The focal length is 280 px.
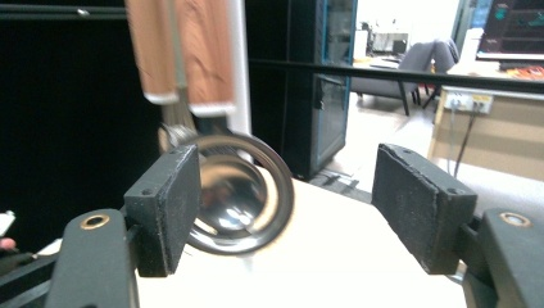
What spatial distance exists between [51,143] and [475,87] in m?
1.490

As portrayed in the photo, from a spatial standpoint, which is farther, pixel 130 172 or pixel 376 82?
pixel 376 82

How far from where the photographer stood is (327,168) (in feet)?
6.561

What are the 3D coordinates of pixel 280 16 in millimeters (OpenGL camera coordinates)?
(44, 632, -1265)

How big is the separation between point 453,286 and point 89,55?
123.5cm

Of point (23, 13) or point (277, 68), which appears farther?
point (277, 68)

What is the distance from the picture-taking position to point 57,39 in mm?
926

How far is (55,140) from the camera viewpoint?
101.7 centimetres

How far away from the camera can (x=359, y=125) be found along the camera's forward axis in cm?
276.3

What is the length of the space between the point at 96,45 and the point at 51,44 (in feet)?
0.446

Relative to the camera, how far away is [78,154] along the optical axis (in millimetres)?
1088

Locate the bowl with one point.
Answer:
(244, 193)

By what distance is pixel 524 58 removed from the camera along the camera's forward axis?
1.275 metres

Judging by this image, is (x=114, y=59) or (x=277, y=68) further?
(x=277, y=68)

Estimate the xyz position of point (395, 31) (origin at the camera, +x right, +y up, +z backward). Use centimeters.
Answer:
(194.5, 191.4, -429.8)

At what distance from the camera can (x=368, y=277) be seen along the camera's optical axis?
387 mm

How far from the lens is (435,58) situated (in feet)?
9.487

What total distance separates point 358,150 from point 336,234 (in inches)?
73.61
